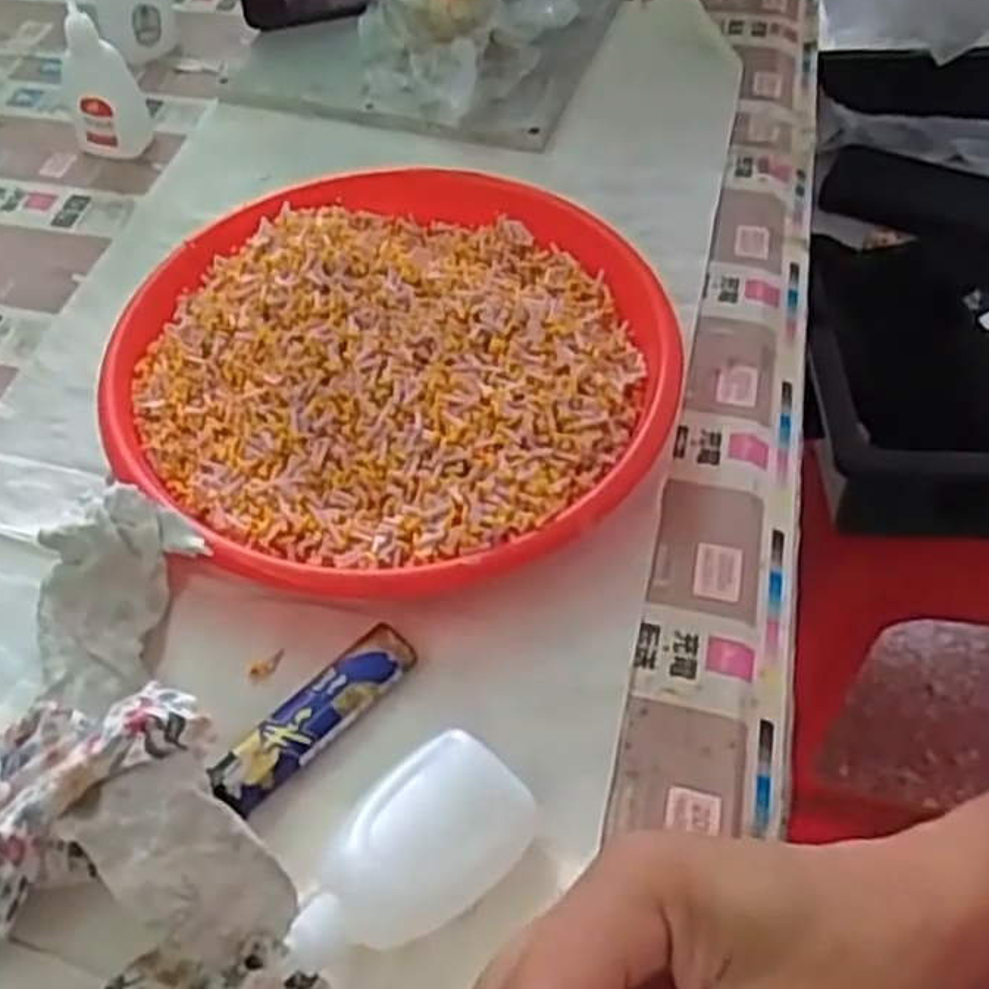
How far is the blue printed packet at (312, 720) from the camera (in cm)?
36.3
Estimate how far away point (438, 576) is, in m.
0.431
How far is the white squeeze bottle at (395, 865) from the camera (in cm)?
32.1
